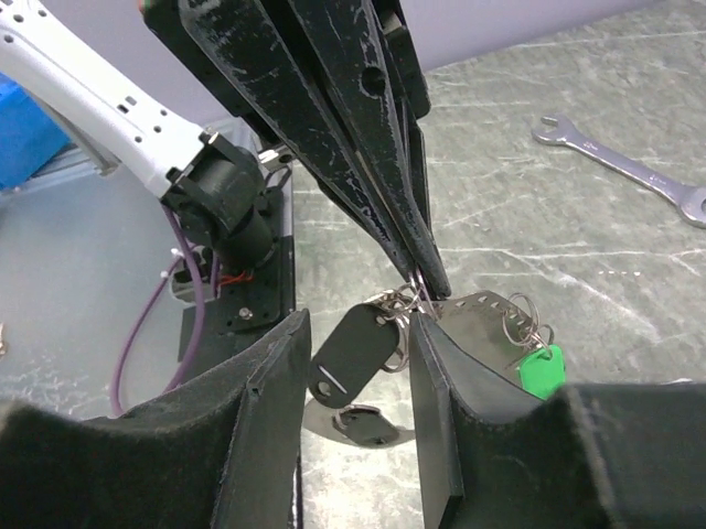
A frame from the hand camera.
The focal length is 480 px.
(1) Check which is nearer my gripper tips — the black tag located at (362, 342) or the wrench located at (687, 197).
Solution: the black tag
